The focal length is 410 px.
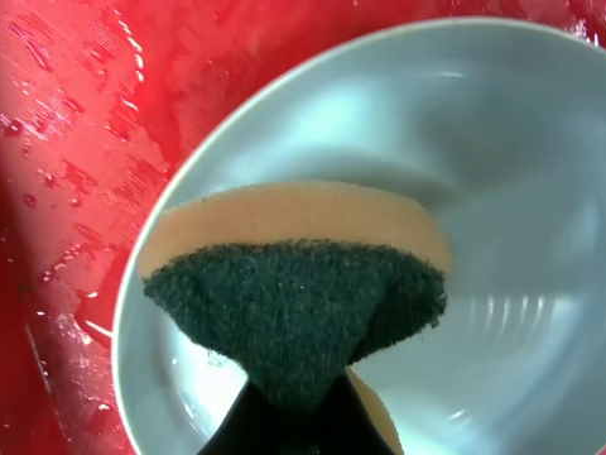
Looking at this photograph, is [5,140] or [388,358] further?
[388,358]

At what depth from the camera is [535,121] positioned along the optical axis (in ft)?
0.388

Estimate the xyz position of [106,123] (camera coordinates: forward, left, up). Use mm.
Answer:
(105, 51, 27)

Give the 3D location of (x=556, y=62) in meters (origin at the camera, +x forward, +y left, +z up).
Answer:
(0.103, -0.064, 0.042)

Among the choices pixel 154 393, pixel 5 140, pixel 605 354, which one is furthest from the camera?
pixel 605 354

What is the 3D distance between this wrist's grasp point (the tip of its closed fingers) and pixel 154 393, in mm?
57

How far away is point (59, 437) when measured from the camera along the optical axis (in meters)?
0.134

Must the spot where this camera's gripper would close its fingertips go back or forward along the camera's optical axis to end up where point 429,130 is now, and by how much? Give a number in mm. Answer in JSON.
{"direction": "forward", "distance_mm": 21}

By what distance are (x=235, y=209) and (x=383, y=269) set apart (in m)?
0.028

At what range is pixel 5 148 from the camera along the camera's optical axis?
103mm

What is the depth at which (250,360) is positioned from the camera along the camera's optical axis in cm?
6.9

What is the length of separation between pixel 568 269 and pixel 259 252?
129 millimetres

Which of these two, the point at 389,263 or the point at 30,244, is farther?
the point at 30,244

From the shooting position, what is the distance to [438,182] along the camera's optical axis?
12.4cm

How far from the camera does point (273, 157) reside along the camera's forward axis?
10.9 cm

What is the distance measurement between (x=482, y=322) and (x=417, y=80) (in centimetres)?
9.1

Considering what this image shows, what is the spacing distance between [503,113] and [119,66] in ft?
0.340

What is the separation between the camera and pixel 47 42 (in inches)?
3.80

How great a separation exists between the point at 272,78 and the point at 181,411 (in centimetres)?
10.8

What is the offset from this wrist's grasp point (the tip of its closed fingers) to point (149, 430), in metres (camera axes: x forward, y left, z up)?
(0.029, 0.046, -0.028)

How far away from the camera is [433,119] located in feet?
0.374

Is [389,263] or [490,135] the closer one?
[389,263]

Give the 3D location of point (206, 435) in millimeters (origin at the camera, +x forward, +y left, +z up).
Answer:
(142, 34, -72)

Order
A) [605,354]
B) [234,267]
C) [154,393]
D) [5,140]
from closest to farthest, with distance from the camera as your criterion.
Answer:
[234,267] < [5,140] < [154,393] < [605,354]

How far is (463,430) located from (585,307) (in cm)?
6.7

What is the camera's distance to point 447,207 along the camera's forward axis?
128 mm

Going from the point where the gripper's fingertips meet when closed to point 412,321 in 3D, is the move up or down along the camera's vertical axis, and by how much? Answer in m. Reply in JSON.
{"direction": "up", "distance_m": 0.018}
